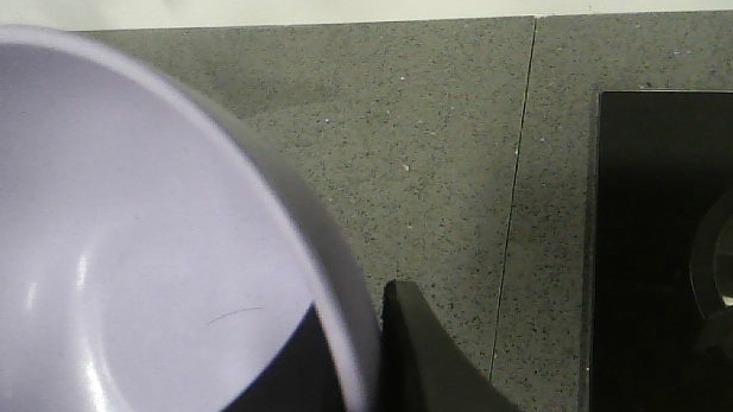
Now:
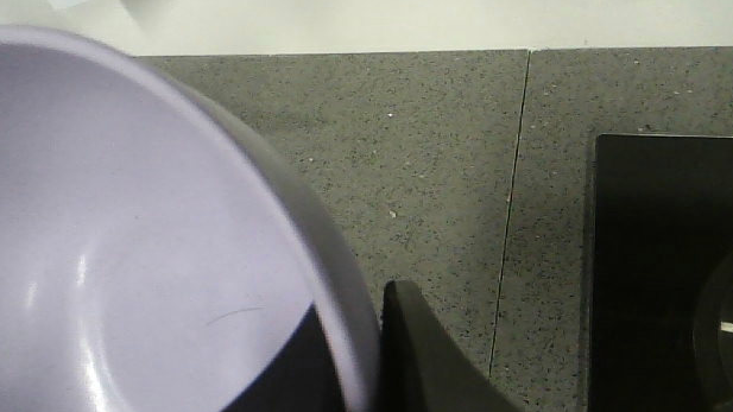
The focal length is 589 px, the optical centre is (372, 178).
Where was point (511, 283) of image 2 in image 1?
[519, 225]
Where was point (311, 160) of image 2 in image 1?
[327, 121]
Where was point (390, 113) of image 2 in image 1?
[402, 77]
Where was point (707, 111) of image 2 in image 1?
[705, 68]
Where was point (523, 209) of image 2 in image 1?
[530, 161]
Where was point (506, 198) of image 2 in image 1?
[514, 151]
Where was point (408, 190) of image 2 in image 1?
[420, 146]
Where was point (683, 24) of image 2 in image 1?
out of view
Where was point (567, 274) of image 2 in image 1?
[571, 218]
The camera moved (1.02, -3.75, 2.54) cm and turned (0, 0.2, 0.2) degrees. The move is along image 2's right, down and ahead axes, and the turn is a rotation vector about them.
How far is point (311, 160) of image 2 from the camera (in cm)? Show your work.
Same point in image 1: (327, 121)
Lens distortion: small
Corrected for the turn = (327, 121) rotated by (0, -0.2, -0.2) degrees = (325, 121)
Disparity in y = 121 - 160 = -39 px
Pixels from centre = 121 - 178 = -57 px
Depth = (focal length · move down - pixels from centre · move ahead) / disparity = (589 · (-3.75) - (-57) · 2.54) / (-39) = (-2208.75 - (-144.78)) / (-39) = -2063.97 / (-39) = 52.9 cm
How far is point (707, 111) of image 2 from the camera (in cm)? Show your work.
Same point in image 1: (705, 68)
Lens distortion: small
Corrected for the turn = (705, 68) rotated by (0, -0.2, -0.2) degrees = (702, 67)
Disparity in y = 67 - 111 = -44 px
Pixels from centre = 67 - 178 = -111 px
Depth = (focal length · move down - pixels from centre · move ahead) / disparity = (589 · (-3.75) - (-111) · 2.54) / (-44) = (-2208.75 - (-281.94)) / (-44) = -1926.81 / (-44) = 43.8 cm
